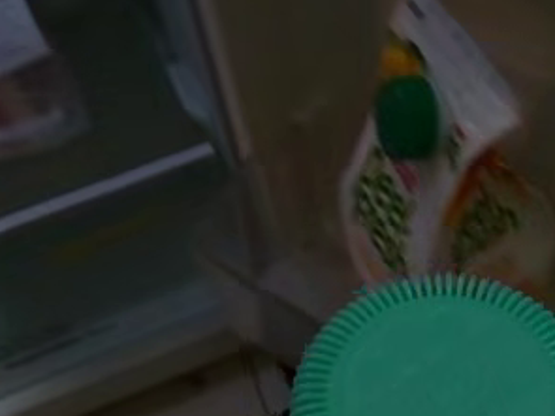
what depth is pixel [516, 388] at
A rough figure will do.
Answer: 7 cm.
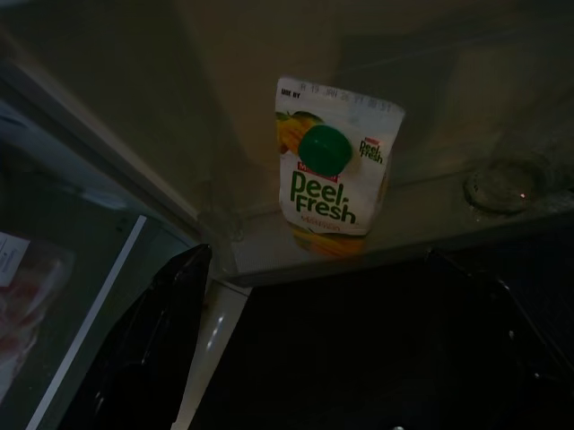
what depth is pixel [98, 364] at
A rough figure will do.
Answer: 7 cm.
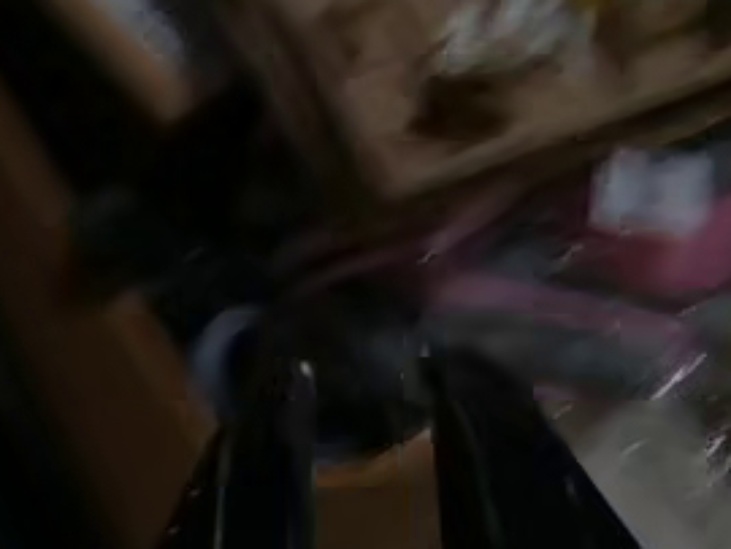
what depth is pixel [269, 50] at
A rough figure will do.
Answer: 27 cm.
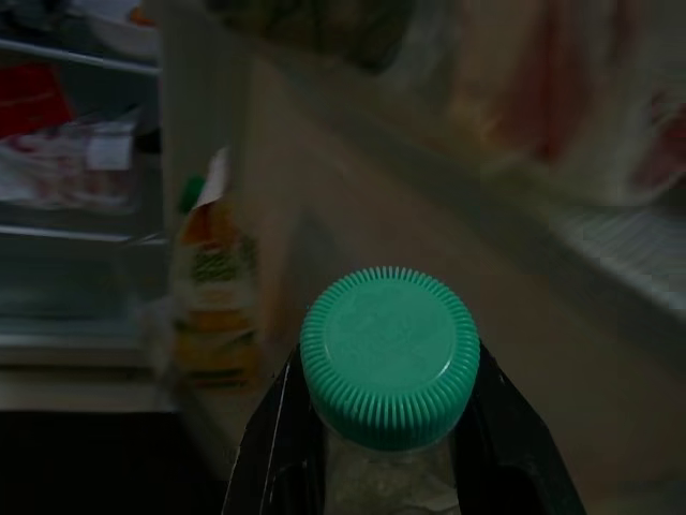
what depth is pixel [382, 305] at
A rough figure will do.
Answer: 8 cm.
